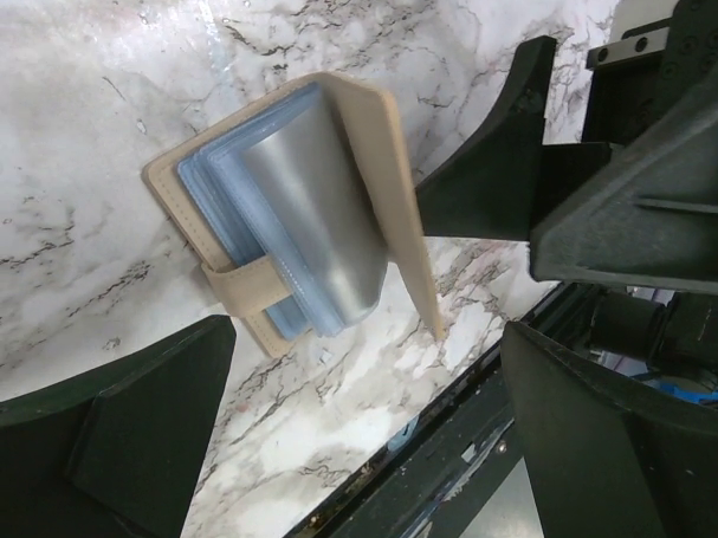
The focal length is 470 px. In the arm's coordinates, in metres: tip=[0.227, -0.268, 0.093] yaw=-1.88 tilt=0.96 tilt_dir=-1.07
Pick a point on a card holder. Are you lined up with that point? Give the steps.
Card holder: at (251, 287)
Where the gripper would land if it went straight down: (271, 298)
Gap right in the picture ≈ -0.007 m
Gap up in the picture ≈ 0.006 m
Picture right, in the arm's axes = (cos(yaw), sin(yaw)) = (cos(-1.88), sin(-1.88)) = (-0.304, -0.953)
Picture up, in the arm's axes = (-sin(yaw), cos(yaw)) = (0.953, -0.304)
Move = gap right * picture right + gap up * picture up = -0.007 * (-0.304, -0.953) + 0.006 * (0.953, -0.304) = (0.008, 0.005) m
Goal = tip + move = (0.227, -0.268) + (0.008, 0.005) = (0.235, -0.263) m
Length of the move = sqrt(0.008^2 + 0.005^2) = 0.009 m
Lined up (within 0.02 m)? 0.009 < 0.02, so yes
